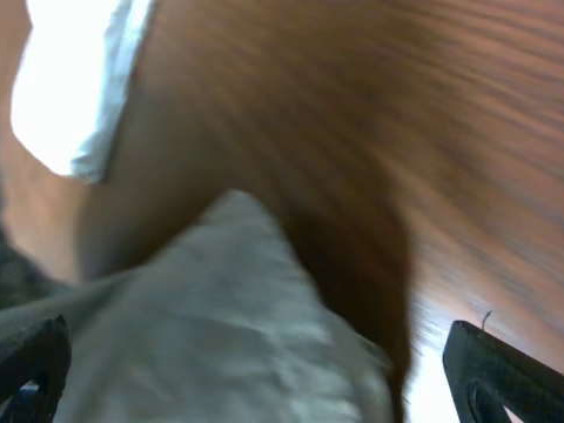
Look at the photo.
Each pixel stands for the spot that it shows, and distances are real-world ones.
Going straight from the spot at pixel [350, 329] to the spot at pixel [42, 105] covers 14.0 in.
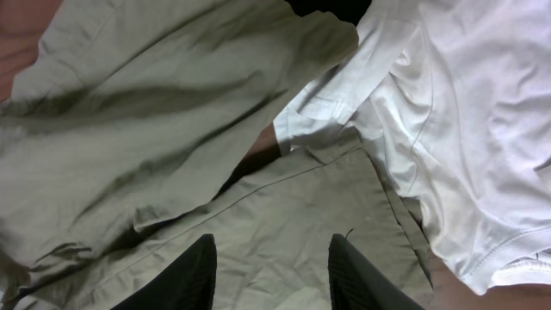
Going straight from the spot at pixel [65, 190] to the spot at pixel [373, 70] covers 14.1 in.
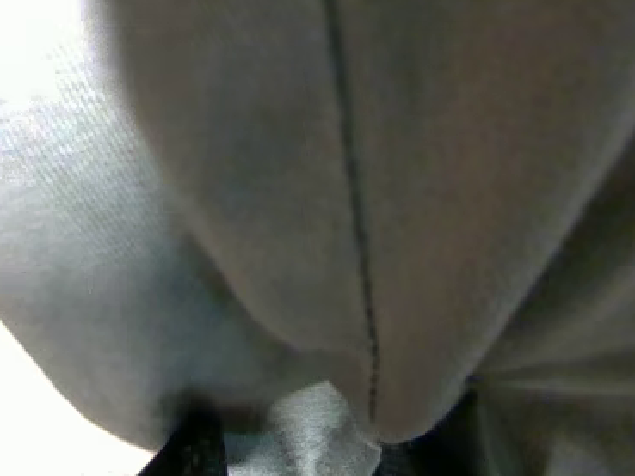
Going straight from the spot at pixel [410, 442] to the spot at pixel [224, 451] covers 1.3 in.
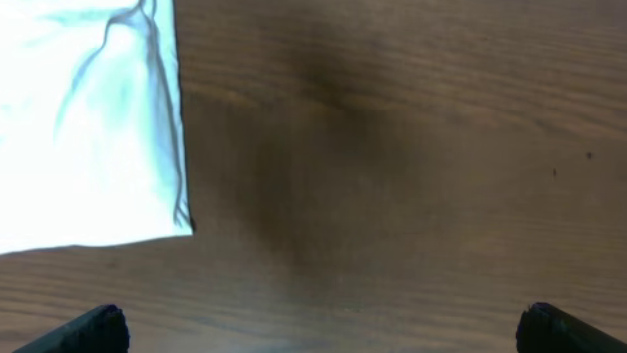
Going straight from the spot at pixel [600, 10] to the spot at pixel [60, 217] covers 19.9 in.
